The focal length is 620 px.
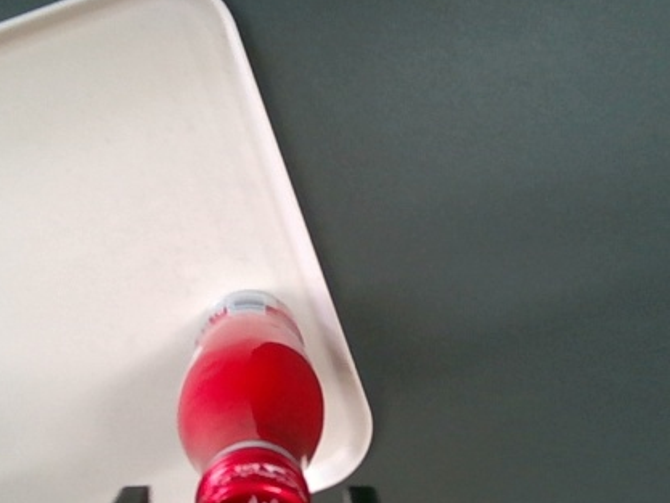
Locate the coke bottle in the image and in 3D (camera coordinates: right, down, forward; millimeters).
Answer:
(248, 415), at (-25, 48, 176)

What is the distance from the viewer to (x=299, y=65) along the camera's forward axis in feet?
1.024

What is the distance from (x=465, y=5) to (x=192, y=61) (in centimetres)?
13.8

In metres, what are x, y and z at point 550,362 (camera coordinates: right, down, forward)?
(0.117, 0.061, 0.346)

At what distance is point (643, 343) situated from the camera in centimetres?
35.4

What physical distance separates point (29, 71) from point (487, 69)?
0.225 metres

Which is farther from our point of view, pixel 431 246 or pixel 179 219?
pixel 431 246

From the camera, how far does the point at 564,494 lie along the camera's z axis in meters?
0.355

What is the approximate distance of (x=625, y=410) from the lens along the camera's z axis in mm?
356

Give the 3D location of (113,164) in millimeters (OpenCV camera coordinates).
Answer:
(-109, -42, 299)

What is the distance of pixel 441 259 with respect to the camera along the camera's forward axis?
0.332 m

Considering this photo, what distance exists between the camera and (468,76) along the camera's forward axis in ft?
1.072

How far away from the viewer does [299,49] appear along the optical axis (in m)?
0.312

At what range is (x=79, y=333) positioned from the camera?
0.302m

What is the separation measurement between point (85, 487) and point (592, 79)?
13.35 inches

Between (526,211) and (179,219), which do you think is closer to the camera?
(179,219)

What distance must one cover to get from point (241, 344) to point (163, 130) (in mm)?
140

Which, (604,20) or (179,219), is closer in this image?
(179,219)
